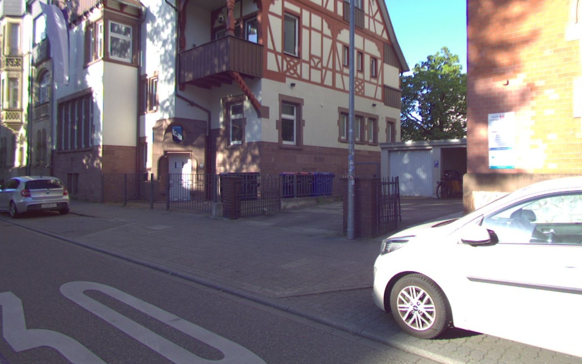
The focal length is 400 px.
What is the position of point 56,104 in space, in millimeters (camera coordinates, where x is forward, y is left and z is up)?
(22397, 13031, 4203)

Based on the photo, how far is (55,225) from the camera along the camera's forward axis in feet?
40.7

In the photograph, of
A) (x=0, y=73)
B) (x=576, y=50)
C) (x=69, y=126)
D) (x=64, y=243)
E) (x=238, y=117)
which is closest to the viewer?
(x=576, y=50)

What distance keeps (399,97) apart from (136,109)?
14.8 metres

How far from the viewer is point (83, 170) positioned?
19607 millimetres

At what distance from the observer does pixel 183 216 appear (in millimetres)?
13127

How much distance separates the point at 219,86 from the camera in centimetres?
1764

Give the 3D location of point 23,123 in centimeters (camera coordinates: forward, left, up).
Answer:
(2621, 1726, 370)

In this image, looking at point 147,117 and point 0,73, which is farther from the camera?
point 0,73

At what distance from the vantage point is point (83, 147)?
66.8ft

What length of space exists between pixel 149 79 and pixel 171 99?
2282 millimetres

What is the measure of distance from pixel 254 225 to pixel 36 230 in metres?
6.18

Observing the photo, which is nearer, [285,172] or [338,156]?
[285,172]

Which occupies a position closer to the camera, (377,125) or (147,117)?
(147,117)

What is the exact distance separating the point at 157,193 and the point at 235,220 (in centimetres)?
759

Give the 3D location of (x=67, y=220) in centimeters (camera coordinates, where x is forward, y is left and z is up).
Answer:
(1398, 764, -128)

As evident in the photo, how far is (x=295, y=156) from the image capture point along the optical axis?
17.3 metres

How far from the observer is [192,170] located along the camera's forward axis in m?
18.0

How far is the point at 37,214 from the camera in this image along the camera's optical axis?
47.1ft

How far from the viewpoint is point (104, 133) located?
59.8 feet

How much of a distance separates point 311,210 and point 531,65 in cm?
927

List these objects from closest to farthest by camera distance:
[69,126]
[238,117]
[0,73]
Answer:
[238,117]
[69,126]
[0,73]

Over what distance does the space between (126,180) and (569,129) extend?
15.3 meters
